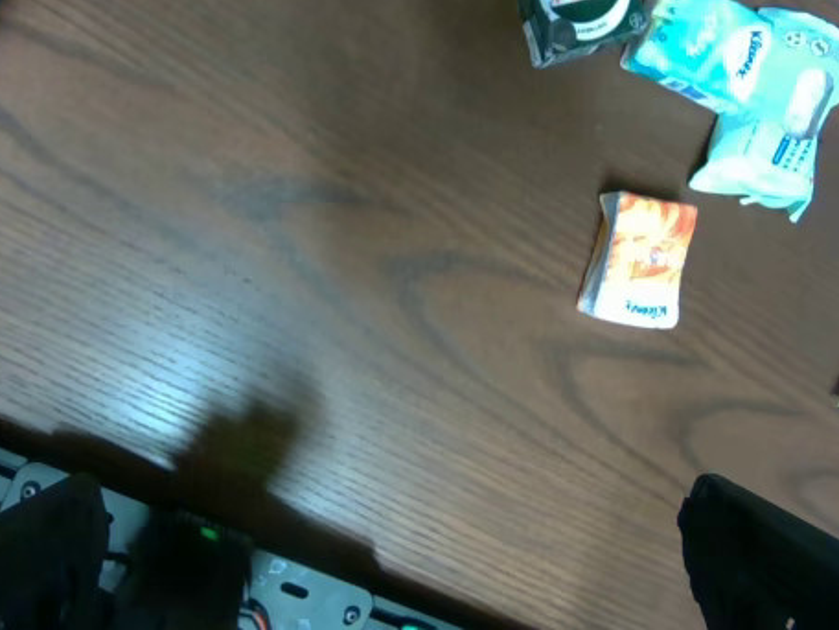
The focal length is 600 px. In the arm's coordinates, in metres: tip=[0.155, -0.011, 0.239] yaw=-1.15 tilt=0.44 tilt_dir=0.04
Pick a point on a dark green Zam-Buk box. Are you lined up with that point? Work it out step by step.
Dark green Zam-Buk box: at (582, 13)
Where the gripper would land: (311, 334)
Gap right in the image ≈ 0.146 m
Gap up in the image ≈ 0.180 m
Image right, in the arm's axes = (cos(yaw), sin(yaw)) = (cos(-1.15), sin(-1.15)) = (0.408, -0.913)
Image up, in the arm's axes = (-sin(yaw), cos(yaw)) = (0.913, 0.408)
Move = gap right · image right + gap up · image up = 0.146 · (0.408, -0.913) + 0.180 · (0.913, 0.408) = (0.224, -0.060) m
Goal = tip + move = (0.155, -0.011) + (0.224, -0.060) = (0.379, -0.071) m
Length of the move = √(0.224² + (-0.060)²) = 0.232 m
Lined up (within 0.02 m)? 0.232 ≥ 0.02, so no
